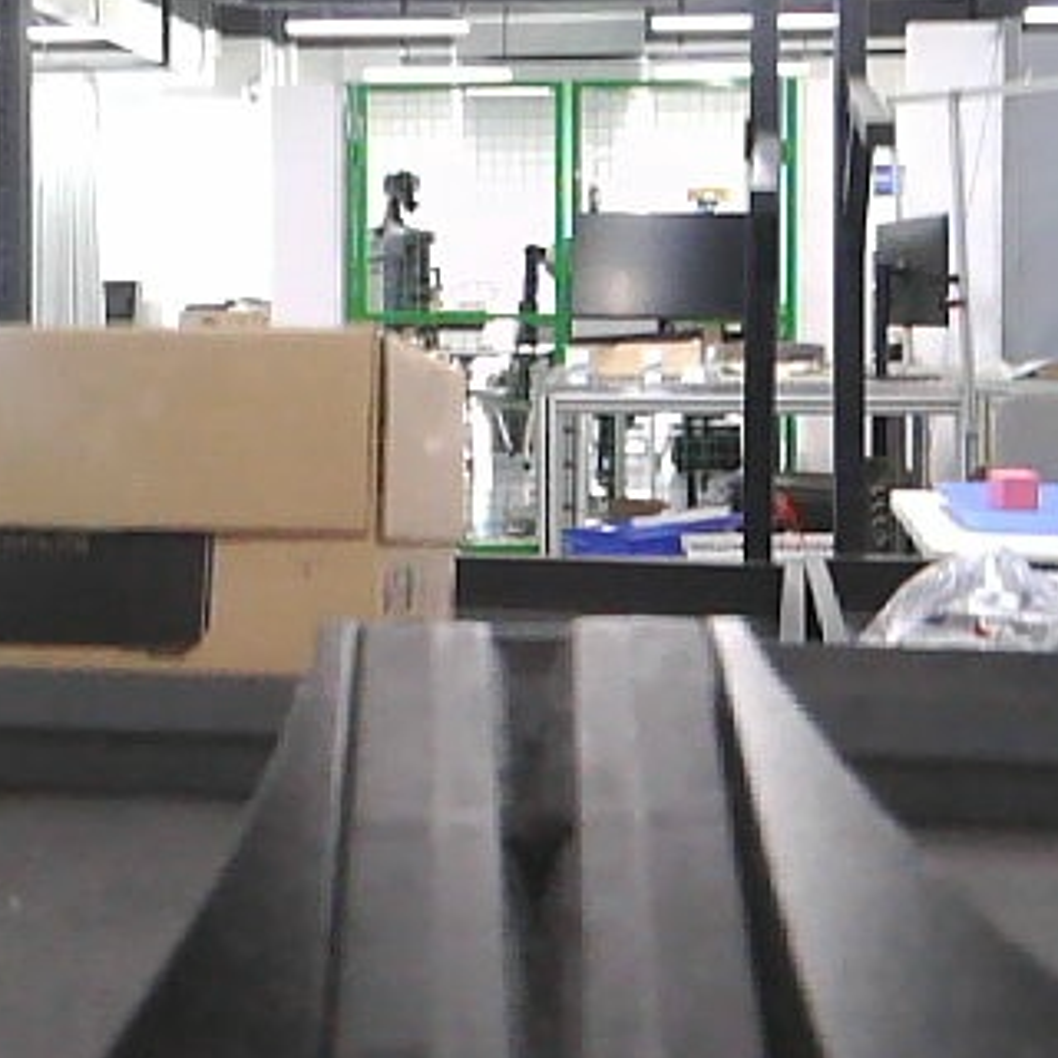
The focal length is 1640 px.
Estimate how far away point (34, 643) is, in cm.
103.2
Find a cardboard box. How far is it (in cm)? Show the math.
Position in the image: (4, 497)
Edge pixels: (76, 332), (76, 662)
Size in pixels = 662 - 332 = 330 px
Real size ~ 20.6 cm
Depth = focal length * real size / size in pixels = 1640 * 20.6 / 330 = 102.4 cm
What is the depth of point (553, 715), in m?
0.098
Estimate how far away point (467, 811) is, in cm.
9.0
